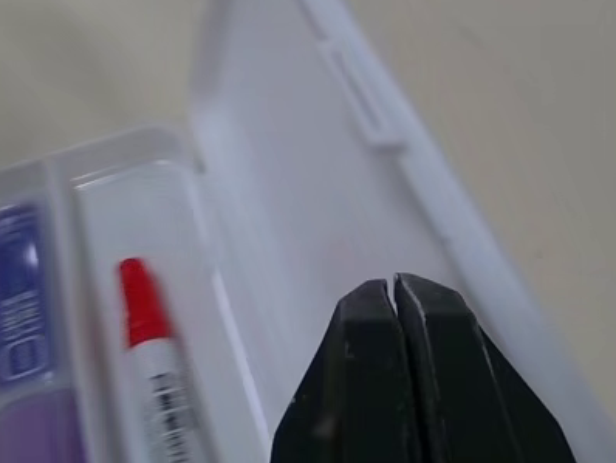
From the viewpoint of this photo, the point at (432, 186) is 10.6 centimetres away.
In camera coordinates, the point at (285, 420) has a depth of 6.8 centimetres.
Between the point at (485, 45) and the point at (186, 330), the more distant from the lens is the point at (485, 45).
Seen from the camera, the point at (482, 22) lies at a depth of 27.0 centimetres.
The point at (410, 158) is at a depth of 10.9 centimetres.
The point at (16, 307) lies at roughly 18.9 centimetres from the camera.
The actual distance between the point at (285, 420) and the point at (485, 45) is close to 23.3 centimetres.
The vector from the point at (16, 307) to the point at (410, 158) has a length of 13.9 centimetres.
